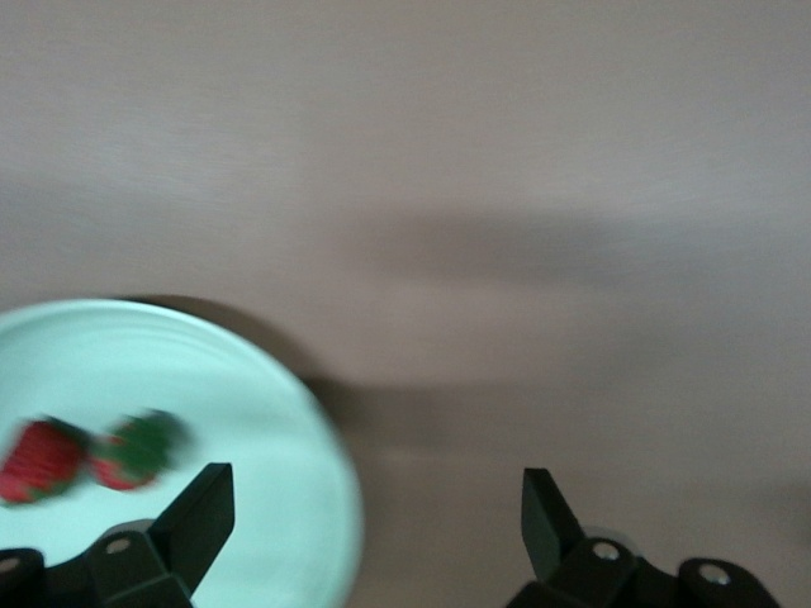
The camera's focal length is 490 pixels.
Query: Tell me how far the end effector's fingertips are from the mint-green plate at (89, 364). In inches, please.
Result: 5.7in.
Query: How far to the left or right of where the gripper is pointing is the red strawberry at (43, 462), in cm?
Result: From here, 14.1cm to the left.
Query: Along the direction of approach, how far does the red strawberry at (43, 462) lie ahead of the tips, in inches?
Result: That'd be 1.5in.
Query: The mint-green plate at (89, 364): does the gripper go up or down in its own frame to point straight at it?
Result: Move the gripper up.
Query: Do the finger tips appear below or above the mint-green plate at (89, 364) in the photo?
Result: The finger tips appear below the mint-green plate at (89, 364) in the photo.
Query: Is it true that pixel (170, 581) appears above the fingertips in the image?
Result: No.
